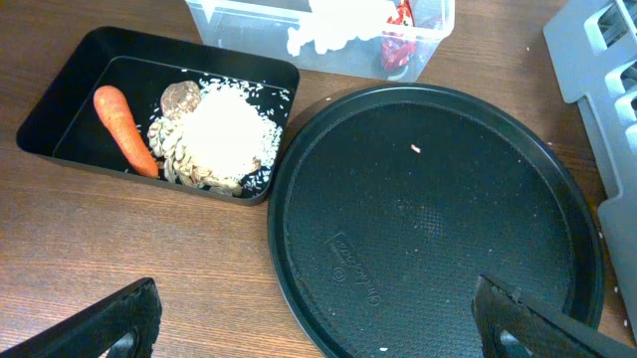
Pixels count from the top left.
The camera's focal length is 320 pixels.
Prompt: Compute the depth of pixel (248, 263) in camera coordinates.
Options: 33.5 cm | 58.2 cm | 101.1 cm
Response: 33.5 cm

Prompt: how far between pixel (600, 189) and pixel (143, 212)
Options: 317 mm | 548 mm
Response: 548 mm

